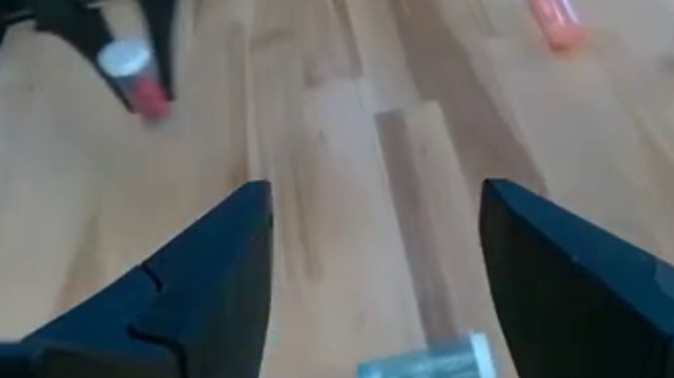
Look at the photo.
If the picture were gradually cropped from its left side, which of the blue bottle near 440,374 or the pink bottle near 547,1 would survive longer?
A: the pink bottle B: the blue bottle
A
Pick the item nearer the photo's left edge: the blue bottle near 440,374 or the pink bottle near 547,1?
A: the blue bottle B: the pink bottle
A
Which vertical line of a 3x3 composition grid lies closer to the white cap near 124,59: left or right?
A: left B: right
A
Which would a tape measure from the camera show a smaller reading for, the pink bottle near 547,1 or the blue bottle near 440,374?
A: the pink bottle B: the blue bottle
B
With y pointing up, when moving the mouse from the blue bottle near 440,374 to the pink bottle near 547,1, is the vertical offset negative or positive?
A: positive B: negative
A
